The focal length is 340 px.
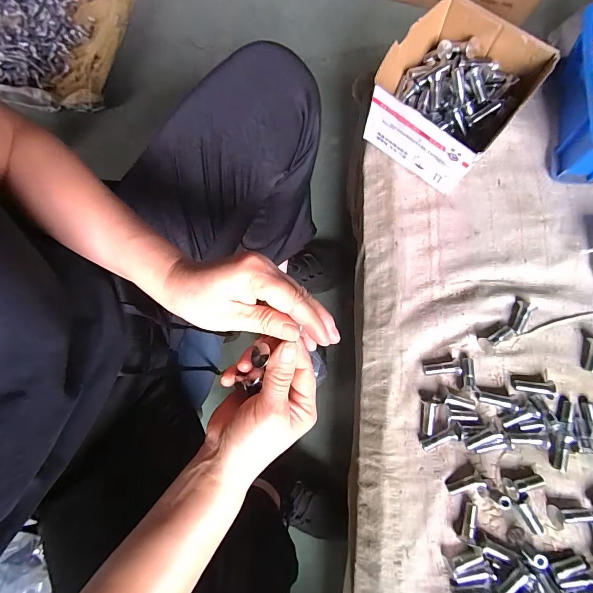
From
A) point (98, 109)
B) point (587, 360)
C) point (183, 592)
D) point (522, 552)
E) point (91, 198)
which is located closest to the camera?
point (183, 592)

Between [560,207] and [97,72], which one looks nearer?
[560,207]

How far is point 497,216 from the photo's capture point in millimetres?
395

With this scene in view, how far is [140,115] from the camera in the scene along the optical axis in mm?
841

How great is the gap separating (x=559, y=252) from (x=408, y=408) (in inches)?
9.76

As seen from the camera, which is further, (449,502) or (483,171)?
(483,171)

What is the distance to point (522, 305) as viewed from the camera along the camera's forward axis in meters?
0.367

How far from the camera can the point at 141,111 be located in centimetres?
84.2

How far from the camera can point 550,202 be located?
39.4 cm

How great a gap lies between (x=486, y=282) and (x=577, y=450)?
0.616 ft

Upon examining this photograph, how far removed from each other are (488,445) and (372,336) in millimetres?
157

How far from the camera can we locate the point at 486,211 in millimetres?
398

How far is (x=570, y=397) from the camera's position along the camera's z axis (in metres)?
0.352

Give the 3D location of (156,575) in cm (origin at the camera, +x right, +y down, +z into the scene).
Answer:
(-9.2, 18.4, 22.2)

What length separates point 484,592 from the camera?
315 mm

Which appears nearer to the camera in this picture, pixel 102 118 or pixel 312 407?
pixel 312 407

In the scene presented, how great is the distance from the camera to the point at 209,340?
529mm

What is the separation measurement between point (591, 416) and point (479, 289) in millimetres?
164

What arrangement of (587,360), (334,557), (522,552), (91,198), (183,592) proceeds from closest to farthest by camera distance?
(183,592) < (91,198) < (522,552) < (587,360) < (334,557)

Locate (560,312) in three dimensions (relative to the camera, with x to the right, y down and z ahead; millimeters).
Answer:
(293, 18, 372)

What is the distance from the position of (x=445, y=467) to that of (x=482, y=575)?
3.77 inches

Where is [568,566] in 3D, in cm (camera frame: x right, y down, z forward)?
(25.9, 25.7, 32.0)

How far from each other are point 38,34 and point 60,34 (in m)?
0.065
